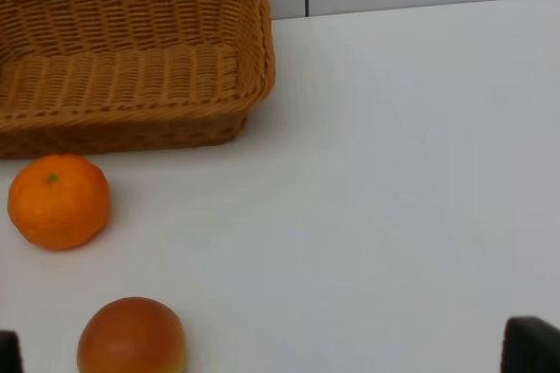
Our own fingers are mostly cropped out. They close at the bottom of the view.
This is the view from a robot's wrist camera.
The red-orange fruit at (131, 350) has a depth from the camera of 35.6 cm.
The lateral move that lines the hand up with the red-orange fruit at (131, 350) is 6.4 cm to the left.
